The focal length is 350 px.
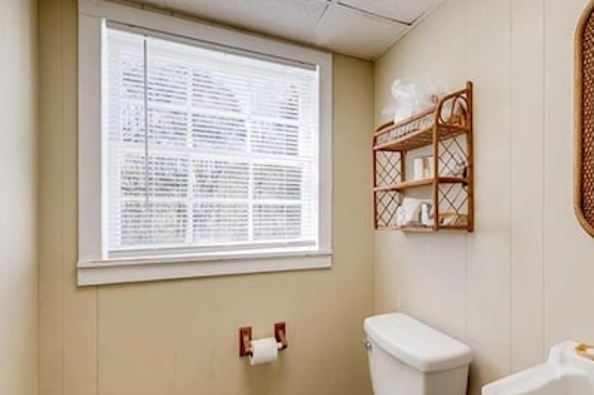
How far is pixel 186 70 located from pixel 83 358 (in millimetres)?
1212

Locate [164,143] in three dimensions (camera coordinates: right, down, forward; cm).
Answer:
(-53, -22, 154)

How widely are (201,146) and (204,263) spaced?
0.51 meters

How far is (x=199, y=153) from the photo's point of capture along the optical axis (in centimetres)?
159

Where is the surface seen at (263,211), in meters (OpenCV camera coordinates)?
(-0.14, 0.07, 1.69)

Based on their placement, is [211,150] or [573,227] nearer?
[573,227]

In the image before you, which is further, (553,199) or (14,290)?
(14,290)

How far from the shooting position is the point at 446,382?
1080 mm

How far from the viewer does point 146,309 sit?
1.47m

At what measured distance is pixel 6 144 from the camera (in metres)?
1.15

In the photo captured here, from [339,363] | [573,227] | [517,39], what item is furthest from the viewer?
[339,363]

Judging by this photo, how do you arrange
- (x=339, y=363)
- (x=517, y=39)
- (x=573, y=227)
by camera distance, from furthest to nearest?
1. (x=339, y=363)
2. (x=517, y=39)
3. (x=573, y=227)

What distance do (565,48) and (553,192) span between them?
39cm

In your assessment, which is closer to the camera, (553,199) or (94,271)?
(553,199)

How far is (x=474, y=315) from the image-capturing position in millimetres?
1142

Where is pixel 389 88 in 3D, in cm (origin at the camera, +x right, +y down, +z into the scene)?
(48, -54, 173)

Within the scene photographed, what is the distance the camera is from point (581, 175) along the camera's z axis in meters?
0.82

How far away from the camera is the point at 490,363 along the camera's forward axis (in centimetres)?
107

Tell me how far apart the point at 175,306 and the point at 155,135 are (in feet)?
2.33

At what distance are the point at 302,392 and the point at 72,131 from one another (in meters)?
1.48

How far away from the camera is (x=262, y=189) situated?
1.69 m

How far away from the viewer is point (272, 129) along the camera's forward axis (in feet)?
5.63

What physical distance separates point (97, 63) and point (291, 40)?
82 centimetres
